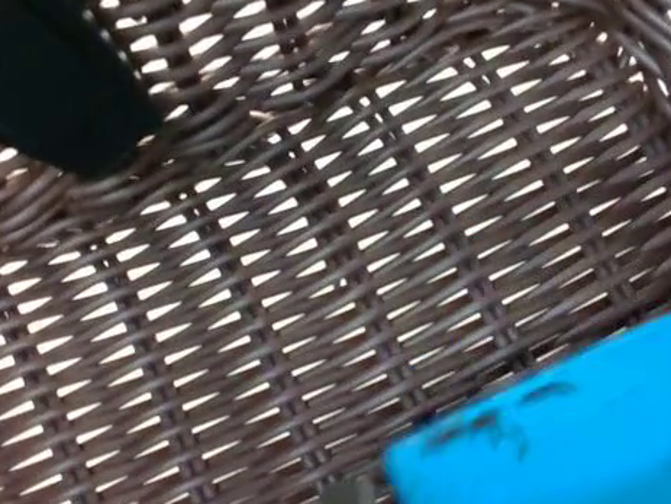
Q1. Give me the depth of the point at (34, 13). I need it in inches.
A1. That's 6.2 inches.

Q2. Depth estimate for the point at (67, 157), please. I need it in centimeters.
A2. 18.3 centimeters or so.

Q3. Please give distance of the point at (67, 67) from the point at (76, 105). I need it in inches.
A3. ~0.3 inches

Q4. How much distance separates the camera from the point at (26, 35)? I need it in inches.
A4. Looks like 6.3 inches.

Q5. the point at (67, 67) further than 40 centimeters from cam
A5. no

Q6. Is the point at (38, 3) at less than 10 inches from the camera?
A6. yes

